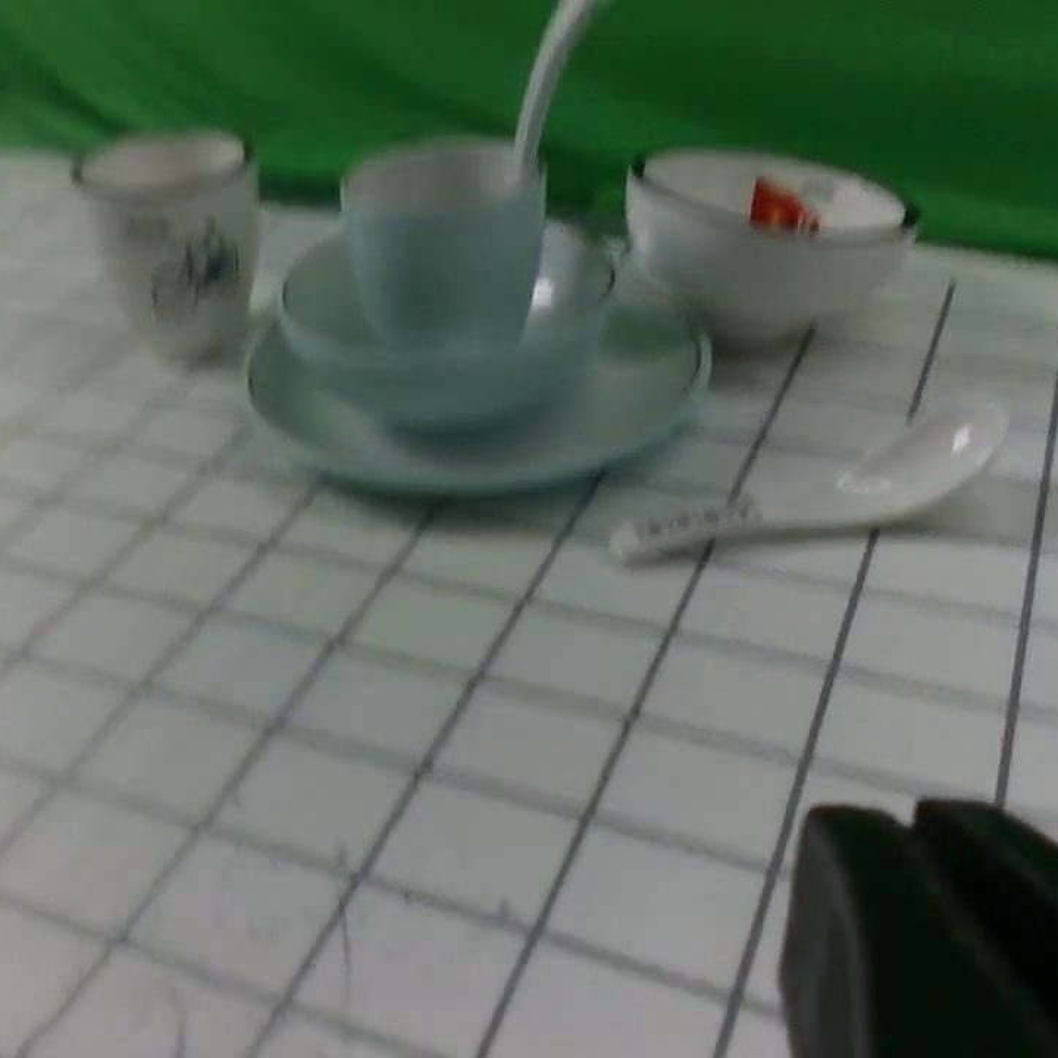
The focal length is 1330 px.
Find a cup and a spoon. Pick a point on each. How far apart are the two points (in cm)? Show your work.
Cup: at (168, 181), depth ≈ 58.3 cm
Spoon: at (911, 472), depth ≈ 44.6 cm
Gap in the image plane ≈ 30.5 cm
Depth gap = 58.3 - 44.6 = 13.7 cm
Straight-line distance = √(gap in the image plane² + depth gap²) = √(30.5² + 13.7²) = 33.4 cm
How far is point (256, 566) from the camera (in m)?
0.46
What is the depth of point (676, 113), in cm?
63.9
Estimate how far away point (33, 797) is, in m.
0.37
